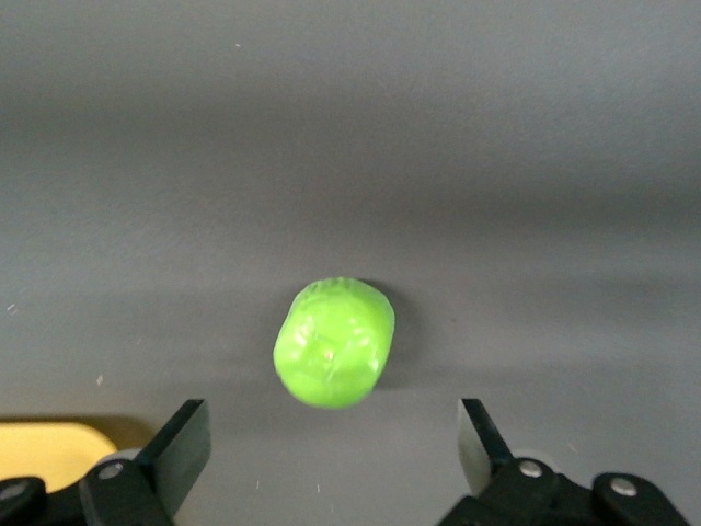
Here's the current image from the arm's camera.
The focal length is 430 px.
depth from camera for the spot at pixel (200, 113)
[A] 1.276 meters
[B] 0.601 meters
[C] 0.283 meters
[D] 0.133 meters
-> [C]
How far away does the spot at pixel (179, 169) sit from the point where this was shot?
[A] 0.094 meters
[B] 0.285 meters
[C] 0.164 meters
-> [B]
Work out how far the spot at pixel (117, 213) is from the camera's viewpoint.
[A] 0.486 meters
[B] 0.288 meters
-> [B]
